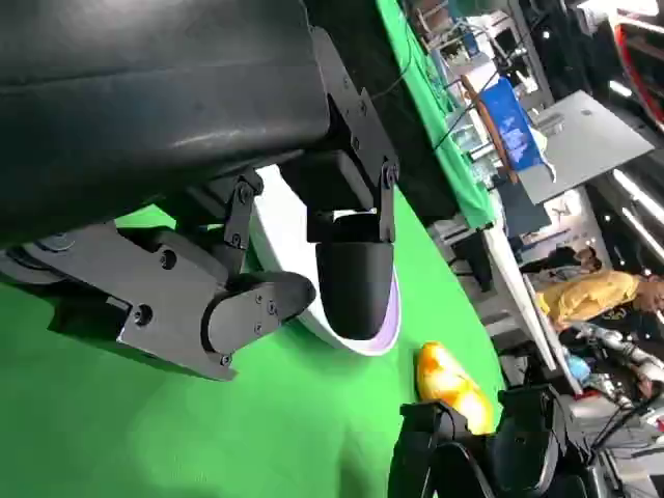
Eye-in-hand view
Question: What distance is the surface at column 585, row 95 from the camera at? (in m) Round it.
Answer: 1.5

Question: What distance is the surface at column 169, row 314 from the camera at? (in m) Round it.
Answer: 0.1

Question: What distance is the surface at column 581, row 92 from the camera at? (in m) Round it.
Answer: 1.5

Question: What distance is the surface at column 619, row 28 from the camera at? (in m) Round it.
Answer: 5.0

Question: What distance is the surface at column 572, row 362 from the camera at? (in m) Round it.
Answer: 2.6

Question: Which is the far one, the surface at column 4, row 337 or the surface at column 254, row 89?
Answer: surface at column 4, row 337

